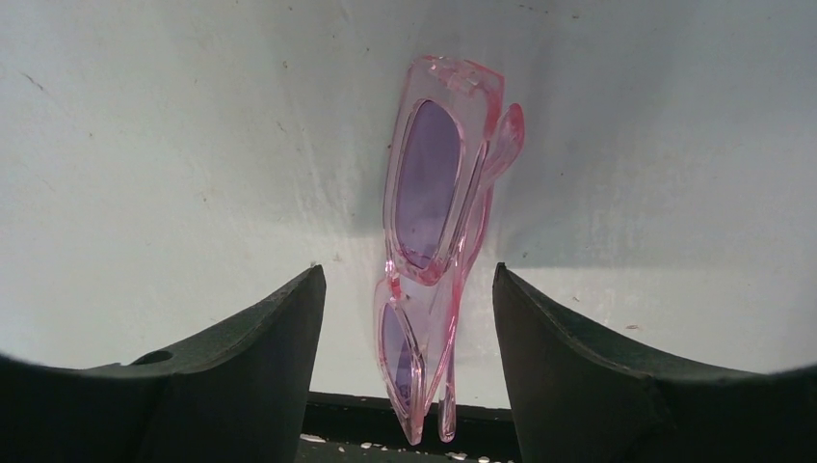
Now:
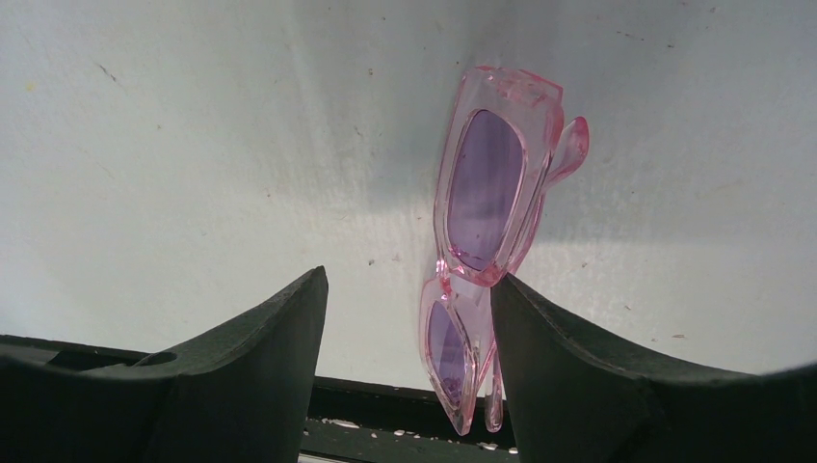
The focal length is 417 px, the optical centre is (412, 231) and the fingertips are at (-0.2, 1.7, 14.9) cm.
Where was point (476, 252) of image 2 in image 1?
[421, 250]
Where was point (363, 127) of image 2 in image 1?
[286, 123]
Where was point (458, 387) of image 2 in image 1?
[410, 394]
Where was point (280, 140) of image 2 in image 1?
[208, 141]
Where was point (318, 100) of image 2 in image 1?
[238, 98]
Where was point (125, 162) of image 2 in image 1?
[63, 173]
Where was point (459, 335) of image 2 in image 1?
[405, 338]
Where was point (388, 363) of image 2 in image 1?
[344, 370]
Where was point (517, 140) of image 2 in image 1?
[456, 130]
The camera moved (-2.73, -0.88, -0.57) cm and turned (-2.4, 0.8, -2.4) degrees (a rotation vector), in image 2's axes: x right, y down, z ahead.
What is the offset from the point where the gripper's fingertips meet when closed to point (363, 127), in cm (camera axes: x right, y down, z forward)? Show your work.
In image 1: (286, 123)
Lens distortion: small
With the camera's turn undone = (286, 123) rotated by (2.4, -0.8, 2.4) degrees = (283, 98)
Disparity in x = 283 − 363 = -80 px
Pixels from centre = 283 − 412 = -129 px
Depth = (focal length × move right − pixels from centre × move ahead) ÷ disparity = (417 × (-2.73) − (-129) × (-0.57)) ÷ (-80) = (-1138.41 − 73.53) ÷ (-80) = -1211.94 ÷ (-80) = 15.1 cm
Right of the camera = (x − centre x) × depth ÷ focal length = (363 − 412) × 15.1 ÷ 417 = -1.8 cm
Down from the camera = (y − centre y) × depth ÷ focal length = (127 − 231) × 15.1 ÷ 417 = -3.8 cm
From the fingertips = (right, down, depth) − fingertips = (-1.8, -3.8, 15.1) − (-0.2, 1.7, 14.9) = (-1.6, -5.5, 0.2) cm
Between the fingers? no
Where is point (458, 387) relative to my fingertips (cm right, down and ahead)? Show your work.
In image 1: (410, 394)
Lens distortion: small
With the camera's turn undone = (410, 394) rotated by (2.4, -0.8, 2.4) degrees = (398, 374)
Disparity in x = 398 − 458 = -60 px
Pixels from centre = 398 − 412 = -14 px
Depth = (focal length × move right − pixels from centre × move ahead) ÷ disparity = (417 × (-2.73) − (-14) × (-0.57)) ÷ (-60) = (-1138.41 − 7.98) ÷ (-60) = -1146.39 ÷ (-60) = 19.1 cm
Right of the camera = (x − centre x) × depth ÷ focal length = (458 − 412) × 19.1 ÷ 417 = 2.1 cm
Down from the camera = (y − centre y) × depth ÷ focal length = (387 − 231) × 19.1 ÷ 417 = 7.1 cm
From the fingertips = (right, down, depth) − fingertips = (2.1, 7.1, 19.1) − (-0.2, 1.7, 14.9) = (2.3, 5.4, 4.2) cm
Between the fingers? no
